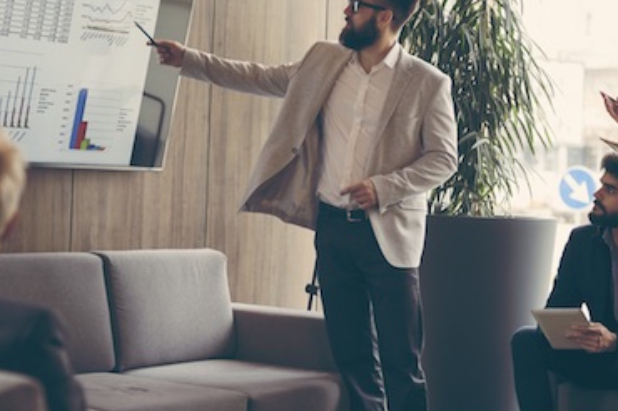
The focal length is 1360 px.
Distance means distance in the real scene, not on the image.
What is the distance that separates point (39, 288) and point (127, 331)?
0.45m

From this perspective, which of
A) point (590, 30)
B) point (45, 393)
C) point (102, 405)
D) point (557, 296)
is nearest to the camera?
point (45, 393)

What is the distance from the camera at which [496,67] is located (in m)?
6.00

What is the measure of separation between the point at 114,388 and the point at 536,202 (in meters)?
2.89

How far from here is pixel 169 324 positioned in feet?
17.0

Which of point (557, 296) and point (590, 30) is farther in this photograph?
point (590, 30)

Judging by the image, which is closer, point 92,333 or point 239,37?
point 92,333

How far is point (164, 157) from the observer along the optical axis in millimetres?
5520

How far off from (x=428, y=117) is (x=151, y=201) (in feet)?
4.31

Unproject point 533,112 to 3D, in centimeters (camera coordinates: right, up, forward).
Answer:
(107, 44, 650)

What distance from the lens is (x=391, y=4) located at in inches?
190

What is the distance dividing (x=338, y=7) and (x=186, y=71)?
4.91 ft

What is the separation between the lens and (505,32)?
613 cm

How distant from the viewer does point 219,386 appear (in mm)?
4712

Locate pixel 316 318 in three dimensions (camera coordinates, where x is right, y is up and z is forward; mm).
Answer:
(28, -425, 5191)

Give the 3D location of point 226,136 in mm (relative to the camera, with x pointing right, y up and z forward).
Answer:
(-355, 297, 5829)

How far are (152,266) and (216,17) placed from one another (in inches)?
45.9

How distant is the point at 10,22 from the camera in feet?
15.6

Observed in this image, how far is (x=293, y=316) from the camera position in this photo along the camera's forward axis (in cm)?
528

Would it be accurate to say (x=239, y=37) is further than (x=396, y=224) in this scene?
Yes

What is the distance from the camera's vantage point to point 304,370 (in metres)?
5.17

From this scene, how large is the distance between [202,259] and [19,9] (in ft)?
4.16

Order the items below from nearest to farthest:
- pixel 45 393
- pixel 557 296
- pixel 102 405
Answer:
pixel 45 393, pixel 102 405, pixel 557 296
